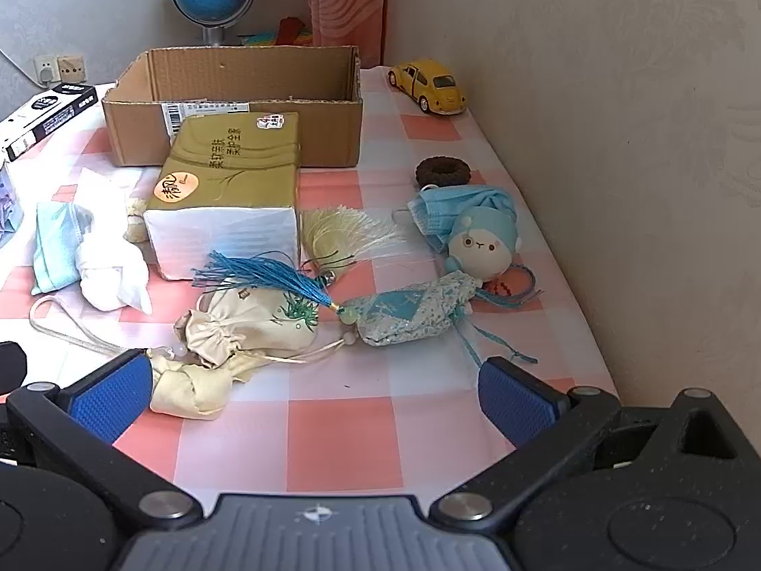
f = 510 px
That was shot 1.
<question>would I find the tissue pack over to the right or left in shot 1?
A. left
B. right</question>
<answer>A. left</answer>
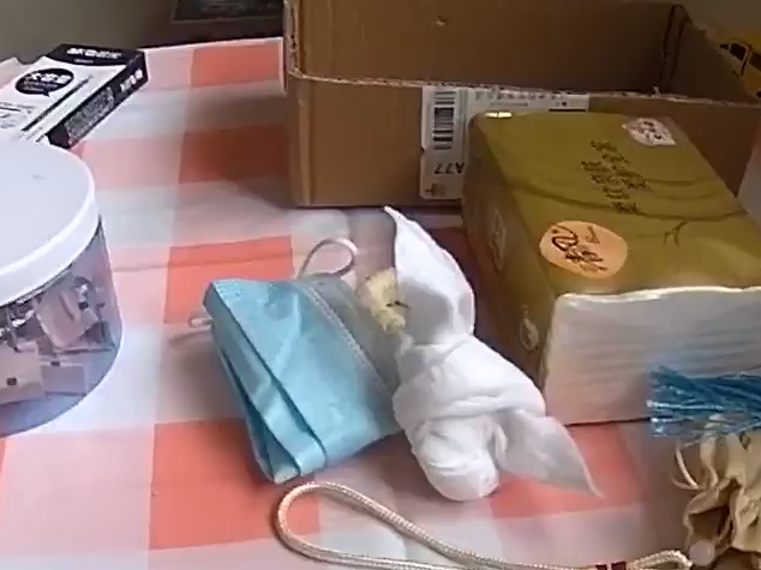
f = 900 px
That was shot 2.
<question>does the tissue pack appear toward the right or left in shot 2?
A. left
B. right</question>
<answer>B. right</answer>
